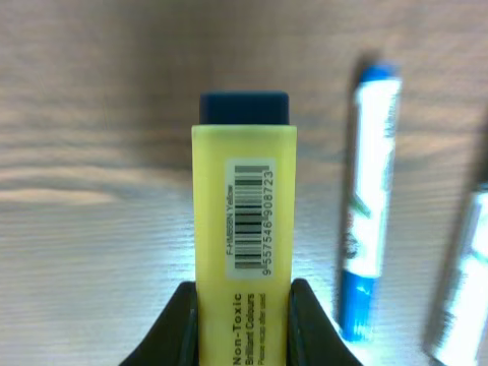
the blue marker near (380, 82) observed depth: 15 cm
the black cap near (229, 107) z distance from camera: 8 cm
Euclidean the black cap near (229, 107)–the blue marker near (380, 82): 10 cm
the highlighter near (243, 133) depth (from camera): 8 cm
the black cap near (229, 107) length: 2 cm
